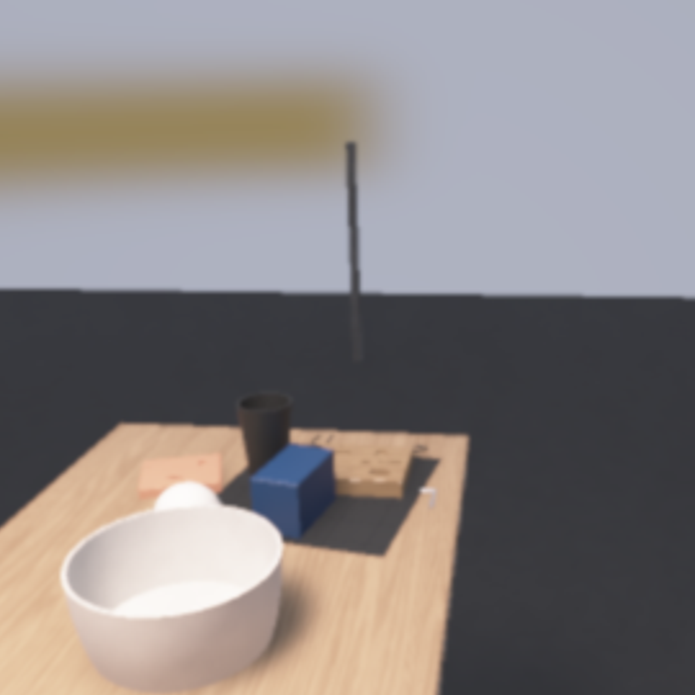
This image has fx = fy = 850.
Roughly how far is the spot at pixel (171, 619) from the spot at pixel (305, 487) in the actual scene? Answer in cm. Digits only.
29
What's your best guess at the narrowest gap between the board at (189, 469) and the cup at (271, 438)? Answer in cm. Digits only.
4
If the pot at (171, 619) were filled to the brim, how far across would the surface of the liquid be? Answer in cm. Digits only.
18
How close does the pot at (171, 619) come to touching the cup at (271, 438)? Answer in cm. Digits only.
18
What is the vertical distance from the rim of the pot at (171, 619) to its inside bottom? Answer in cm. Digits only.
8
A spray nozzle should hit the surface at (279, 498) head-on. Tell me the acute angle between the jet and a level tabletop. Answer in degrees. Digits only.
1
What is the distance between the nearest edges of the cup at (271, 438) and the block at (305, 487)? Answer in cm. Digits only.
1
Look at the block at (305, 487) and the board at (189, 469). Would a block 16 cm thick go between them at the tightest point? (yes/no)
No.
